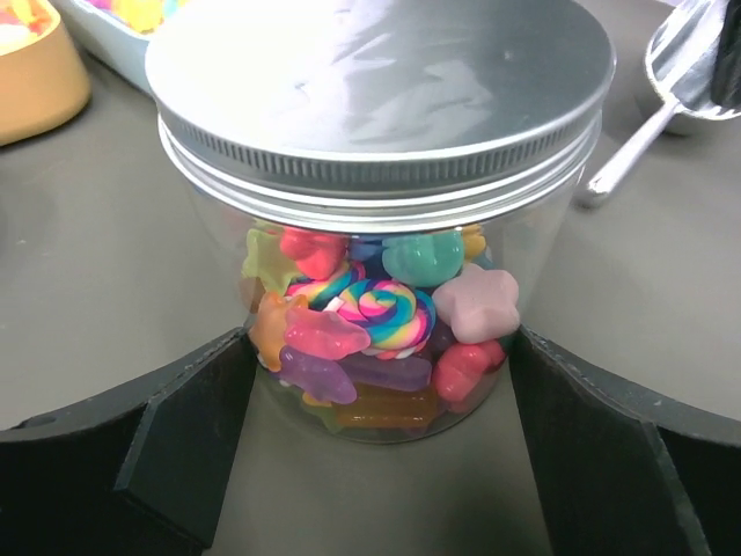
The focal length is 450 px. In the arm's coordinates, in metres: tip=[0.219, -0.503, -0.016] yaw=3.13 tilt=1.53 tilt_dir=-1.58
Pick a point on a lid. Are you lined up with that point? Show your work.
Lid: pixel (328, 115)
Going straight down, the gripper lands at: (379, 336)
Gap right in the picture ≈ -0.004 m
Gap up in the picture ≈ -0.008 m (as if seen from straight overhead; perspective puts the point's pixel above the landing spot)
Picture right, in the arm's axes = (cos(yaw), sin(yaw)) = (cos(3.13), sin(3.13)) = (-1.000, 0.012)
Picture up, in the arm's axes = (-sin(yaw), cos(yaw)) = (-0.012, -1.000)
Move = gap right × picture right + gap up × picture up = -0.004 × (-1.000, 0.012) + (-0.008) × (-0.012, -1.000) = (0.004, 0.008) m
New position = tip + move = (0.219, -0.503) + (0.004, 0.008) = (0.223, -0.495) m
Length of the move = √(0.004² + 0.008²) = 0.009 m
Lined up (within 0.02 m)? 0.009 < 0.02, so yes
